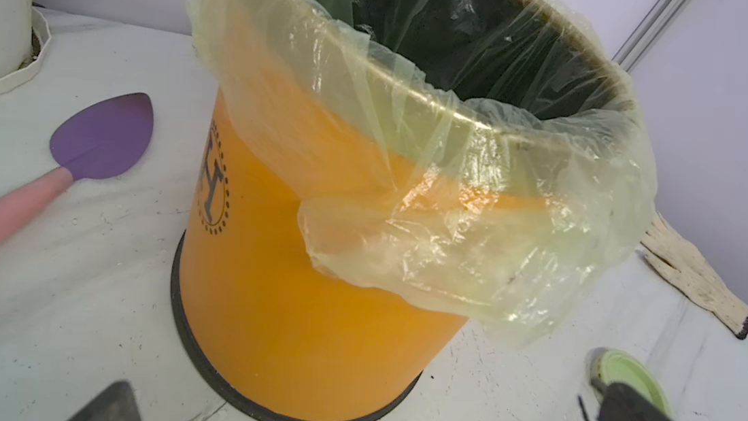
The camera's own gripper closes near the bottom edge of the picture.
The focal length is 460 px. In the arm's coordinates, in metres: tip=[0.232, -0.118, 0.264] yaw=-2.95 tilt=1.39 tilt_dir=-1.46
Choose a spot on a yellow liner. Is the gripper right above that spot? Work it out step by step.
Yellow liner: pixel (440, 199)
Going straight down, the gripper lands: below the picture
Gap right in the picture ≈ 0.028 m
Gap up in the picture ≈ 0.075 m
Picture right, in the arm's axes = (cos(yaw), sin(yaw)) = (cos(-2.95), sin(-2.95)) = (-0.982, -0.190)
Picture up, in the arm's axes = (-sin(yaw), cos(yaw)) = (0.190, -0.982)
Move = gap right × picture right + gap up × picture up = 0.028 × (-0.982, -0.190) + 0.075 × (0.190, -0.982) = (-0.013, -0.079) m
Target = tip + move = (0.232, -0.118) + (-0.013, -0.079) = (0.219, -0.197) m
Distance to move = √((-0.013)² + (-0.079)²) = 0.080 m
Lined up (within 0.02 m)? 0.080 ≥ 0.02, so no
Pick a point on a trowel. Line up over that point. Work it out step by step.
Trowel: pixel (66, 171)
Going straight down, the gripper lands: below the picture
Gap right in the picture ≈ -0.177 m
Gap up in the picture ≈ 0.242 m
Picture right, in the arm's axes = (cos(yaw), sin(yaw)) = (cos(-2.95), sin(-2.95)) = (-0.982, -0.190)
Picture up, in the arm's axes = (-sin(yaw), cos(yaw)) = (0.190, -0.982)
Move = gap right × picture right + gap up × picture up = -0.177 × (-0.982, -0.190) + 0.242 × (0.190, -0.982) = (0.220, -0.204) m
Target = tip + move = (0.232, -0.118) + (0.220, -0.204) = (0.452, -0.322) m
Distance to move = √(0.220² + (-0.204)²) = 0.300 m
Lined up already (within 0.02 m)? 0.300 ≥ 0.02, so no
